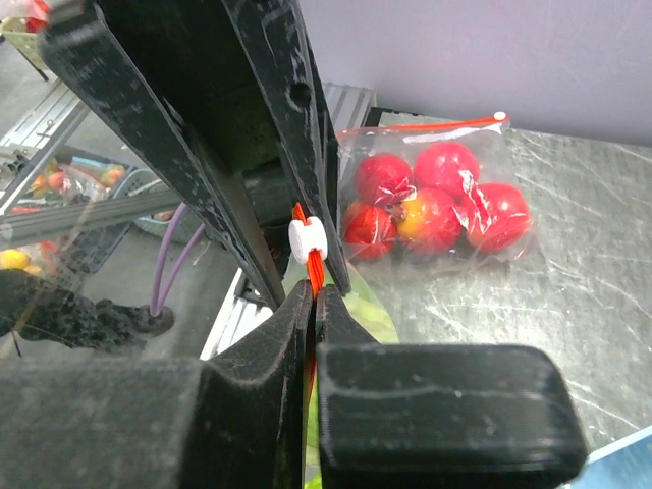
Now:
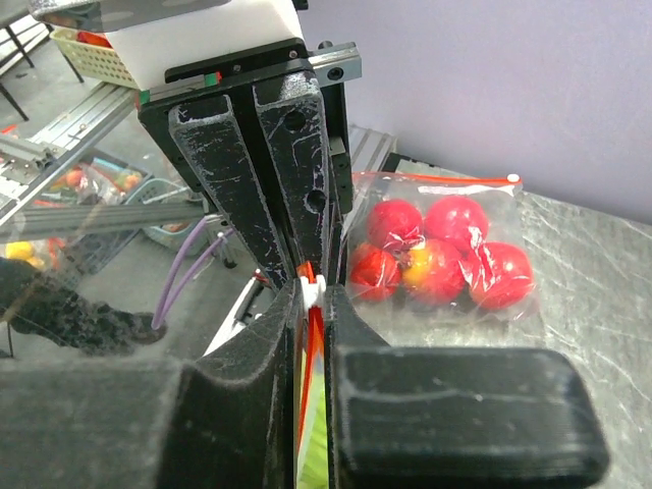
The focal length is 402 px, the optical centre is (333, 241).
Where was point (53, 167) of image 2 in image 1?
[27, 169]
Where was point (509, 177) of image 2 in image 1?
[496, 116]
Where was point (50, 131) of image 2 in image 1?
[18, 132]
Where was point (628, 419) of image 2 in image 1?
[636, 341]
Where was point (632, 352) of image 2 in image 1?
[635, 276]
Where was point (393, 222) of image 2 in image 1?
[382, 176]
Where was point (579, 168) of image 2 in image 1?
[566, 96]
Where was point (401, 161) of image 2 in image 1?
[383, 114]
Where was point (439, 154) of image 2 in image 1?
[421, 102]
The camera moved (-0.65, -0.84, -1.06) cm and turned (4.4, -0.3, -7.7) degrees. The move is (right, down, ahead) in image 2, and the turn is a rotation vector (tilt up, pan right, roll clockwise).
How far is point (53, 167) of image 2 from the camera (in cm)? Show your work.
Same point in image 1: (27, 169)
Lens distortion: small
Corrected for the turn = (27, 169) rotated by (-4.4, 0.3, 7.7) degrees = (45, 161)
Parallax in x = 45 - 53 = -8 px, too small to triangulate
Depth ≈ 65.9 cm
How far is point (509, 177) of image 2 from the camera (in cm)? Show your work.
Same point in image 1: (496, 116)
Lens distortion: small
Corrected for the turn = (496, 116) rotated by (-4.4, 0.3, 7.7) degrees = (508, 171)
Parallax in y = 171 - 177 = -6 px, too small to triangulate
Depth ≈ 60.0 cm
